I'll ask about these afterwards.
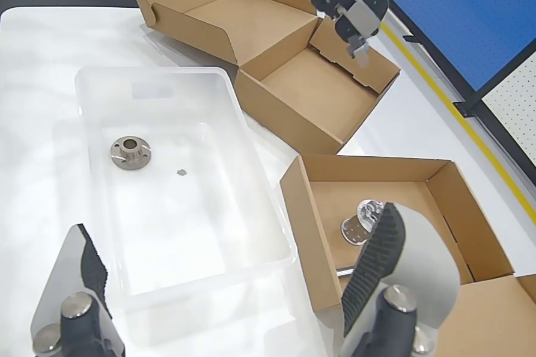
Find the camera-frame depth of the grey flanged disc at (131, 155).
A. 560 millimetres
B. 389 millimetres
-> B. 389 millimetres
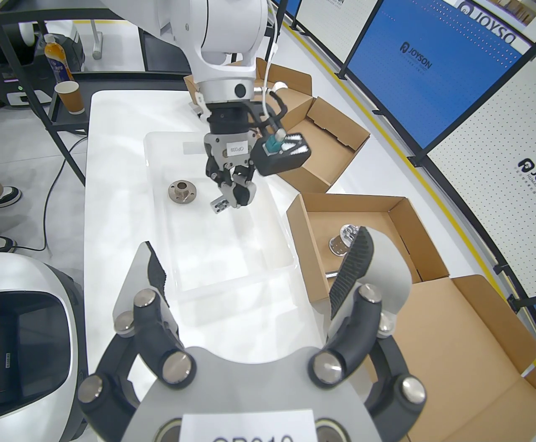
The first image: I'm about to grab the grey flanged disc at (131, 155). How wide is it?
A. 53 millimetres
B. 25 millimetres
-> A. 53 millimetres
